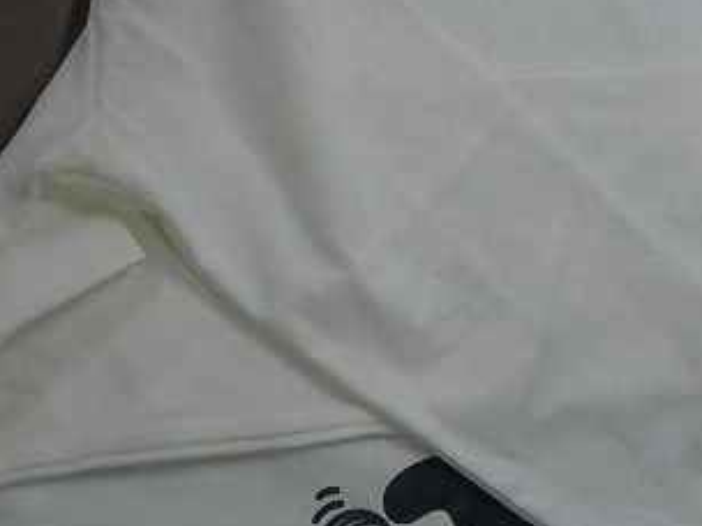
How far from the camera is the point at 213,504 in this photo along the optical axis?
1.151 feet

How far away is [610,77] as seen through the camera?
46.3cm

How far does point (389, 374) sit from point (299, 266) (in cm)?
5.1

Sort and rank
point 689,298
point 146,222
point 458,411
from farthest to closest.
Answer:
point 689,298, point 458,411, point 146,222

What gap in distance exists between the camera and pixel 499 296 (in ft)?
1.357

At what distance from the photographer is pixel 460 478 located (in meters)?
0.392

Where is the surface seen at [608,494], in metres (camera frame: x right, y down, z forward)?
(0.100, 0.090, 0.420)

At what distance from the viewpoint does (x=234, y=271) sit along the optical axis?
1.201 ft

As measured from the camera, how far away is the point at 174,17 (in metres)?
0.373

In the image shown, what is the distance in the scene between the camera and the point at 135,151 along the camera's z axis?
0.358 metres

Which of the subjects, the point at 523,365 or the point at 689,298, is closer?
the point at 523,365

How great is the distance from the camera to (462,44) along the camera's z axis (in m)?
0.429

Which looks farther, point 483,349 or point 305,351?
point 483,349

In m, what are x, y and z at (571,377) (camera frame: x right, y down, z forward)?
(0.087, 0.045, 0.422)

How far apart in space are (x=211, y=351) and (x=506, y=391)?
4.62 inches

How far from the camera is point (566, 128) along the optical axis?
446 mm

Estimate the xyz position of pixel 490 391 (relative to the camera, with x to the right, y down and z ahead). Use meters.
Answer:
(0.052, 0.048, 0.404)

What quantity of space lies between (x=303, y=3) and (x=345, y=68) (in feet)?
0.093

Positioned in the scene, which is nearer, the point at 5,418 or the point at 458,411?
the point at 5,418

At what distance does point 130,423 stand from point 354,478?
0.265 feet

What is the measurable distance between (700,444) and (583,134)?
138 millimetres

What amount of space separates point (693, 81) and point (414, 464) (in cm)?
22.9

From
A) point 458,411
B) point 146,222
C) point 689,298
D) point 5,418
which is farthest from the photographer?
point 689,298
